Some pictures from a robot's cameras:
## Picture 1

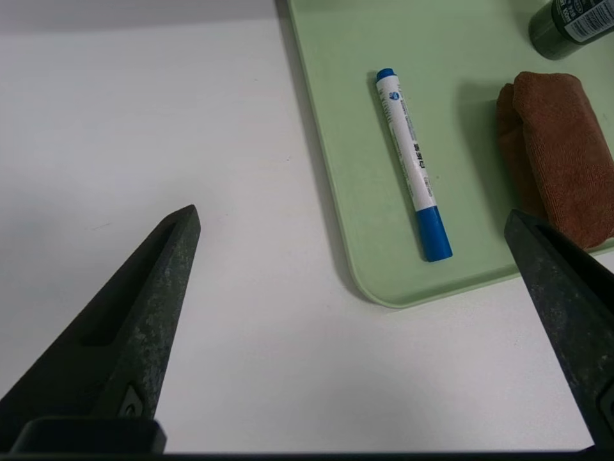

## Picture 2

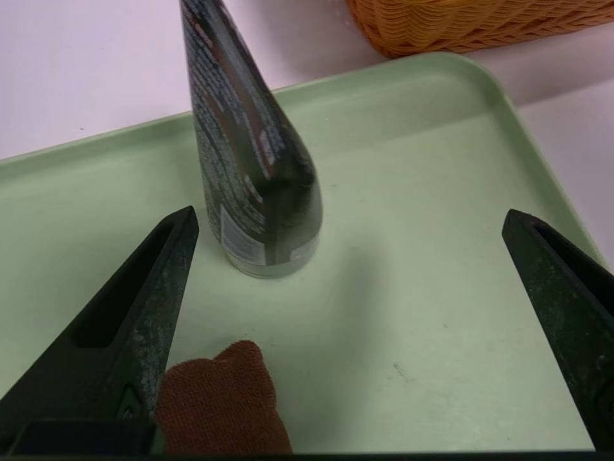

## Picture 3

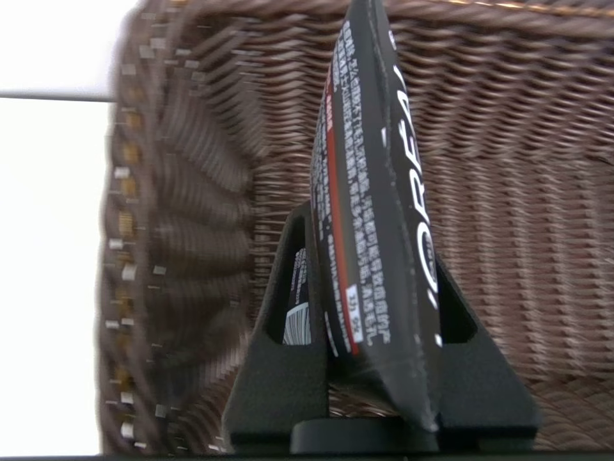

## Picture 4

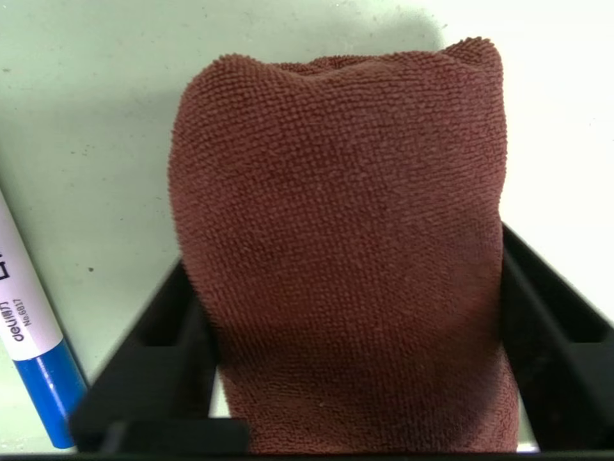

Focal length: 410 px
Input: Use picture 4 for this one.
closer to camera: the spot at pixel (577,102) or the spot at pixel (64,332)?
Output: The spot at pixel (577,102) is nearer.
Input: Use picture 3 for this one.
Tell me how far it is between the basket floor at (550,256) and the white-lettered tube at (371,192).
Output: My estimate is 20.9cm.
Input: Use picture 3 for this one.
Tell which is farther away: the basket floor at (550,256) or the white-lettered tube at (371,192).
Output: Farther: the basket floor
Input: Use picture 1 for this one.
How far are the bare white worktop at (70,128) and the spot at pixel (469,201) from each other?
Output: About 28.2cm apart.
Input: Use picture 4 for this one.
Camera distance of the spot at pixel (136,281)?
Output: Depth: 14.3cm.
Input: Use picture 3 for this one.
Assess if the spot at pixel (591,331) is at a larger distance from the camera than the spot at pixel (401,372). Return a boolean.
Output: True
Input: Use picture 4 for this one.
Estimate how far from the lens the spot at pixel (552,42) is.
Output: Approximately 12.1cm.
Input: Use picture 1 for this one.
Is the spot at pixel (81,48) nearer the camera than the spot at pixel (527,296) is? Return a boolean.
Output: True
